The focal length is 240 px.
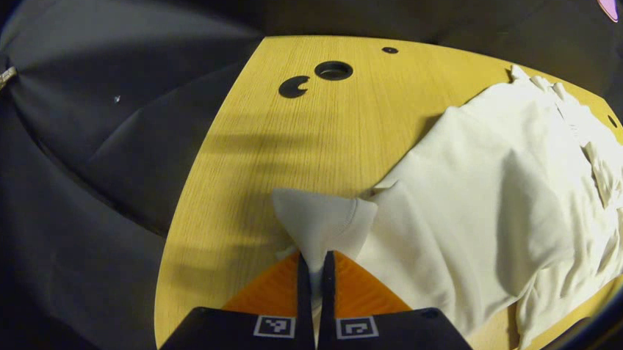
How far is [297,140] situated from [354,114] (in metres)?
0.07

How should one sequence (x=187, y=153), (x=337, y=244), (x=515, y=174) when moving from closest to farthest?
(x=337, y=244) < (x=515, y=174) < (x=187, y=153)

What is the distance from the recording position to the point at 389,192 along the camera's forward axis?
0.598 feet

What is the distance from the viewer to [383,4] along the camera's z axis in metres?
0.27

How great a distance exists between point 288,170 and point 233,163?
58 mm

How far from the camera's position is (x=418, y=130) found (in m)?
0.24

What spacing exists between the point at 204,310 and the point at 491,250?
214mm

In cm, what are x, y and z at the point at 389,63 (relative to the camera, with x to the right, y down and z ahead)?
(12.2, -19.4, 31.2)

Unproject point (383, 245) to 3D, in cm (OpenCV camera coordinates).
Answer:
(5.4, 6.3, 16.8)

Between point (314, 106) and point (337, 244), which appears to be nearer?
point (337, 244)

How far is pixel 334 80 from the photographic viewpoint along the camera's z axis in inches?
11.49

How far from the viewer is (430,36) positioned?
1.063ft

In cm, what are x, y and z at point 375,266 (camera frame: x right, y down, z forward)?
(4.7, 8.0, 16.1)

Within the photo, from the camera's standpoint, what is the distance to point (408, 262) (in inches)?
6.13

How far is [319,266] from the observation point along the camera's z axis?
12.3 cm

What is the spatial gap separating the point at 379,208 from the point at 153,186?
1.521 feet

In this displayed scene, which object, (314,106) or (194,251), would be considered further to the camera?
(314,106)

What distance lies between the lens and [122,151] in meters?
0.36

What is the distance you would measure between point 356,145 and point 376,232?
0.10 m

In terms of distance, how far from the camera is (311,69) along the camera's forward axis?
0.31m

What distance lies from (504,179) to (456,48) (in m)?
0.34

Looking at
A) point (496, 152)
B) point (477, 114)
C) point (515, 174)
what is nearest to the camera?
point (515, 174)

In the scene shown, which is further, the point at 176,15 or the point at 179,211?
the point at 176,15
